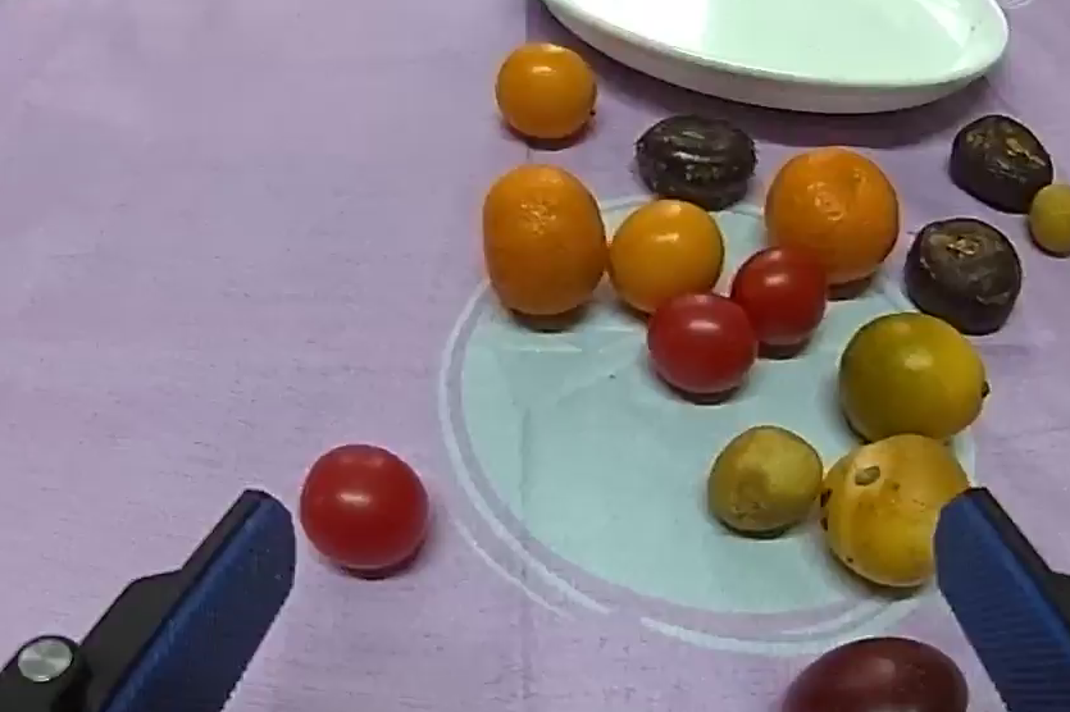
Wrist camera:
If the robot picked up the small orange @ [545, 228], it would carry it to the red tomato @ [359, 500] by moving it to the left in the frame.
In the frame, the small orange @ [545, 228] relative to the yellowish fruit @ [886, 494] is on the left.
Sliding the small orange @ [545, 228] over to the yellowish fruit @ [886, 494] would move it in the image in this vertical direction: down.
